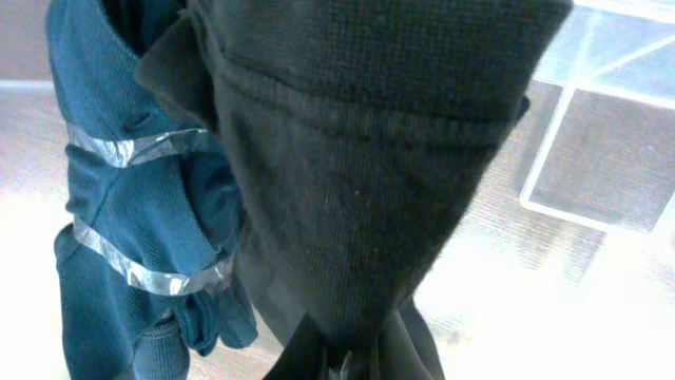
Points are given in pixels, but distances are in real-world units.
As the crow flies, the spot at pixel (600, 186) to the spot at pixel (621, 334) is 3.7 inches.
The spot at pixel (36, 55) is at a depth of 9.9 inches.
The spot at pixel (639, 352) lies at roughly 8.1 inches from the camera.
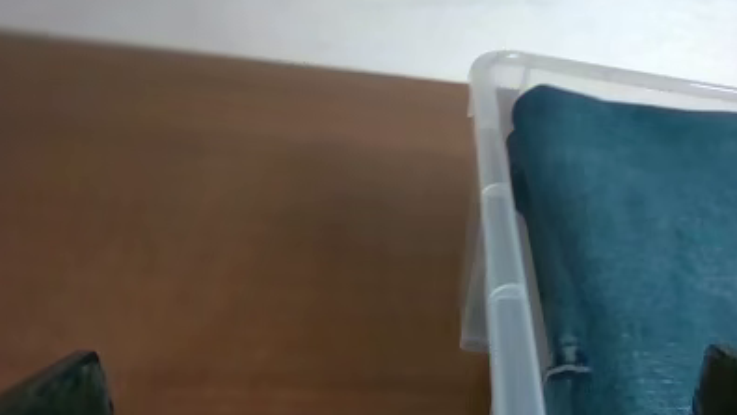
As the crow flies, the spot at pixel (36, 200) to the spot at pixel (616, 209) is 13.6 inches.
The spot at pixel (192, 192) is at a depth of 16.2 inches.
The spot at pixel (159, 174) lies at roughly 16.8 inches from the camera.
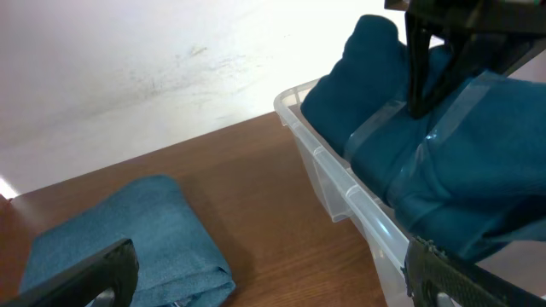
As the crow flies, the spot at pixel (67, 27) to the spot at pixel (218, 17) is 10.6 inches.
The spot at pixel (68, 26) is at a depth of 19.4 inches.
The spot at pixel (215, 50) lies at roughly 21.7 inches from the camera.
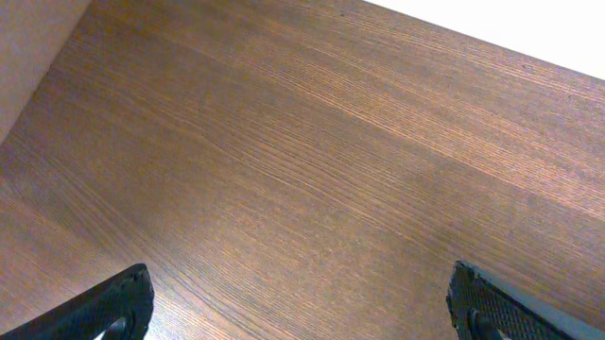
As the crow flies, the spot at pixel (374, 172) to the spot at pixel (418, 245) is 3.5 inches.
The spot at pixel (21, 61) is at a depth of 15.9 inches.
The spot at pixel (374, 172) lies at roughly 13.6 inches from the camera.
